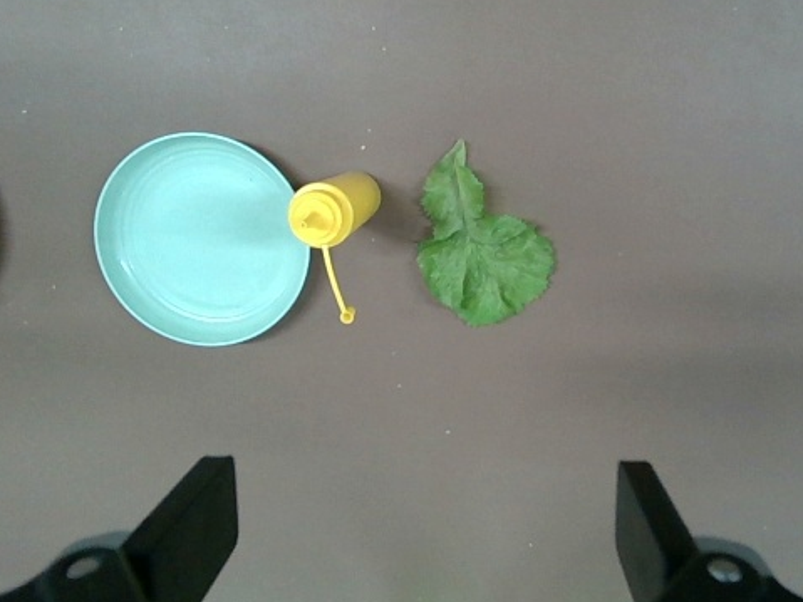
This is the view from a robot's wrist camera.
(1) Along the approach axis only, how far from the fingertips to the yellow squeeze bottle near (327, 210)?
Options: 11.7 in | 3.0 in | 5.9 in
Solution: 11.7 in
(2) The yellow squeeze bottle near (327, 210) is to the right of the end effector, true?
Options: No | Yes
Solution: No
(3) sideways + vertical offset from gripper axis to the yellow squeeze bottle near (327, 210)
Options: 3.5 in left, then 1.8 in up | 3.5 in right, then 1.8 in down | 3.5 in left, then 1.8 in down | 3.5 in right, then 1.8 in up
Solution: 3.5 in left, then 1.8 in up
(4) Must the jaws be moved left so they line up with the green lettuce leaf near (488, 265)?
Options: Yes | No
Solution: No
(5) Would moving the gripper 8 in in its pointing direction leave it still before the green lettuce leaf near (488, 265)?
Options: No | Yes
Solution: Yes
